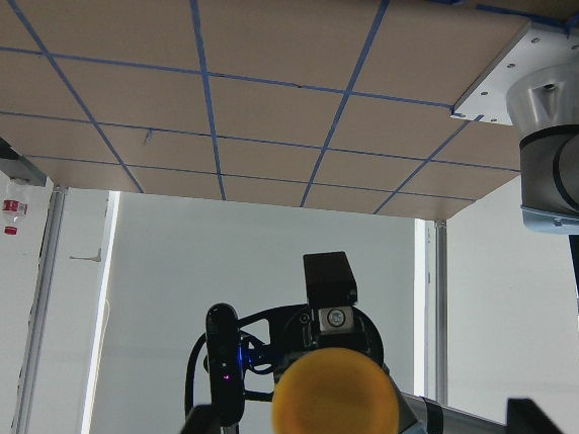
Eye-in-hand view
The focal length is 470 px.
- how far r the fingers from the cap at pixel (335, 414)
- My estimate: 0.9 cm.
